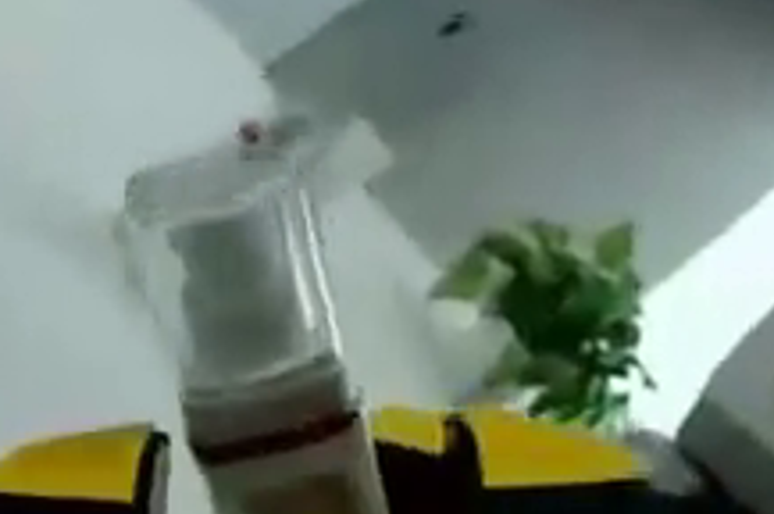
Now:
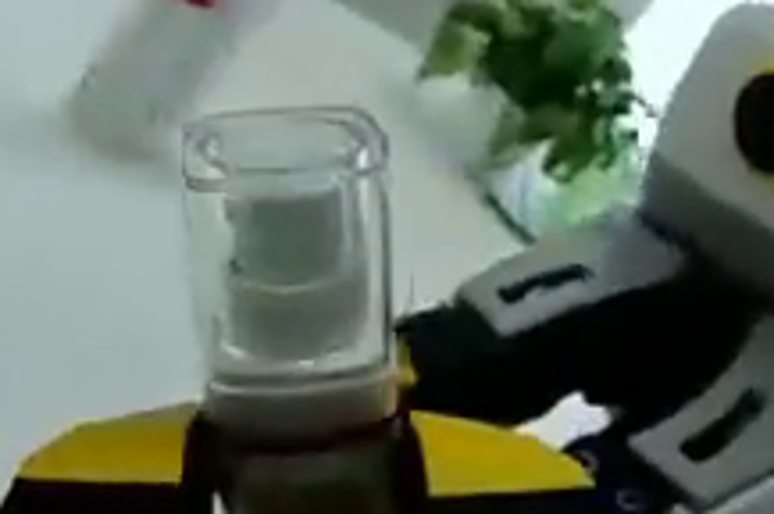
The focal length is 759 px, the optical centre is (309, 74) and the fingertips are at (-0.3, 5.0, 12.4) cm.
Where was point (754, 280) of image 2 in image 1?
[758, 510]
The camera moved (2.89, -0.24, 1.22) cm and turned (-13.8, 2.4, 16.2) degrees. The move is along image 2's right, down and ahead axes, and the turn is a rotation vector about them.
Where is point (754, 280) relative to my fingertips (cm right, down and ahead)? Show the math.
Same point in image 1: (758, 510)
Lens distortion: too large to triangulate
Estimated depth ≈ 14.7 cm
Right of the camera ≈ 10.2 cm
Down from the camera ≈ 4.7 cm
From the fingertips = (right, down, depth) - fingertips = (10.2, 4.7, 14.7) - (-0.3, 5.0, 12.4) = (10.5, -0.3, 2.3) cm
Between the fingers? no
